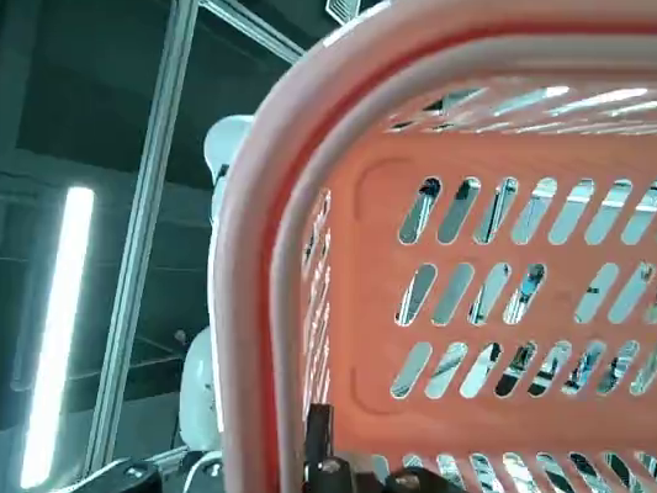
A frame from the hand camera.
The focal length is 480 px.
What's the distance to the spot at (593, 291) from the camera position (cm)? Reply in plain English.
The depth is 24.3 cm.

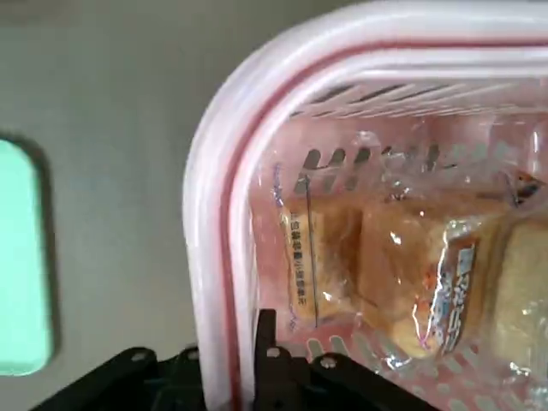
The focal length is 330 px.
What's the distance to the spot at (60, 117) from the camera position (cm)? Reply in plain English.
The depth is 32.3 cm.

